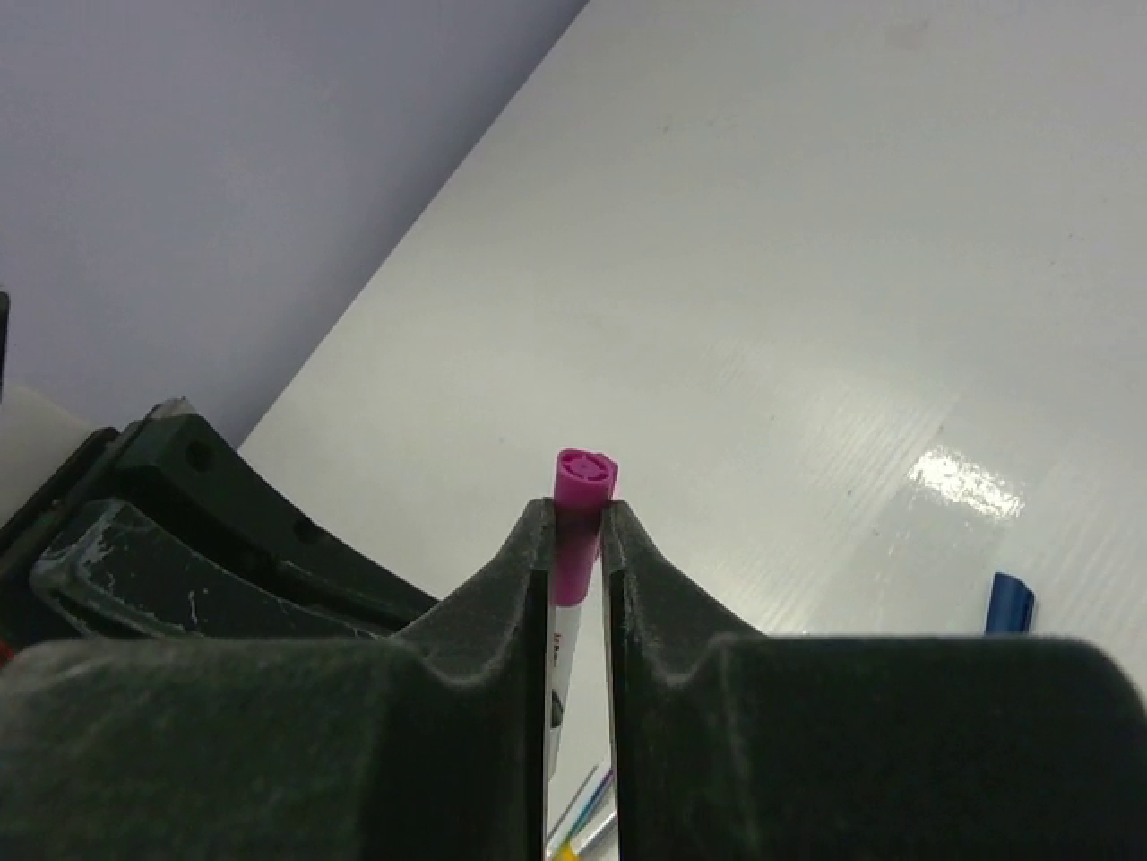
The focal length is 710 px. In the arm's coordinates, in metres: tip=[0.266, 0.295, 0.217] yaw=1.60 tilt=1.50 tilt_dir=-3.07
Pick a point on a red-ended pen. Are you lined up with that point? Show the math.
Red-ended pen: at (583, 476)
Going straight down, the gripper lands at: (579, 514)
Error right in the image ≈ 0.007 m
Error up in the image ≈ 0.002 m
Image right, in the arm's axes = (cos(yaw), sin(yaw)) = (cos(1.60), sin(1.60)) = (-0.029, 1.000)
Image up, in the arm's axes = (-sin(yaw), cos(yaw)) = (-1.000, -0.029)
Move = error right · image right + error up · image up = 0.007 · (-0.029, 1.000) + 0.002 · (-1.000, -0.029) = (-0.002, 0.007) m
Target = tip + move = (0.266, 0.295) + (-0.002, 0.007) = (0.264, 0.302) m
Length of the move = √((-0.002)² + 0.007²) = 0.007 m
Lined up (within 0.02 m)? 0.007 < 0.02, so yes
